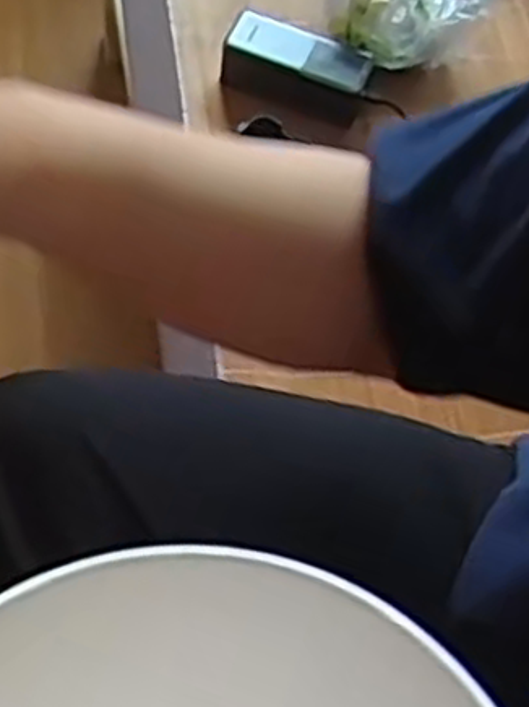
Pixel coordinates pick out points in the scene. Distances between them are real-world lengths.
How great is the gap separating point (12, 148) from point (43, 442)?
238mm

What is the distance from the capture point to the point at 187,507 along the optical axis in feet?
1.75

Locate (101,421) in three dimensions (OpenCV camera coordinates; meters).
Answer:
(-0.085, 0.034, 0.544)

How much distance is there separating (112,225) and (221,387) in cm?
24.2

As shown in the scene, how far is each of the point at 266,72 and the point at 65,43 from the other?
2.284 feet

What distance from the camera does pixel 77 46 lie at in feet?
4.83

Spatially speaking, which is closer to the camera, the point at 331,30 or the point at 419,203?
the point at 419,203

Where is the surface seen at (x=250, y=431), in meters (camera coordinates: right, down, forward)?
(-0.008, 0.041, 0.572)

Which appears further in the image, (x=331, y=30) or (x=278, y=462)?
(x=331, y=30)

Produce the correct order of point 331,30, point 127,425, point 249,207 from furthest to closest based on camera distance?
point 331,30 > point 127,425 > point 249,207

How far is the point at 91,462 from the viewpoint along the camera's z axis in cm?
53.1

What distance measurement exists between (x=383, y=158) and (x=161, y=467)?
0.20m

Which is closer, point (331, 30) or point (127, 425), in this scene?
point (127, 425)

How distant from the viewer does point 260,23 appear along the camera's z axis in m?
0.88

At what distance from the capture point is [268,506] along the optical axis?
54.4 centimetres

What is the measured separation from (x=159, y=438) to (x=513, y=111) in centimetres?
26.2

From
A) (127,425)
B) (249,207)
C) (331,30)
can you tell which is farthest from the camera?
(331,30)

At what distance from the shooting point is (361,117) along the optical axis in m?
0.88

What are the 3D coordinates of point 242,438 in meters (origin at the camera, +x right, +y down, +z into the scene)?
(-0.012, 0.044, 0.569)

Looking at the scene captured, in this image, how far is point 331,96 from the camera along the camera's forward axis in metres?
0.88

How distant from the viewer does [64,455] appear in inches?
20.79

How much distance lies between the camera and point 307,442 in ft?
1.89

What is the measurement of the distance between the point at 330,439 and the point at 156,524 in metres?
0.12
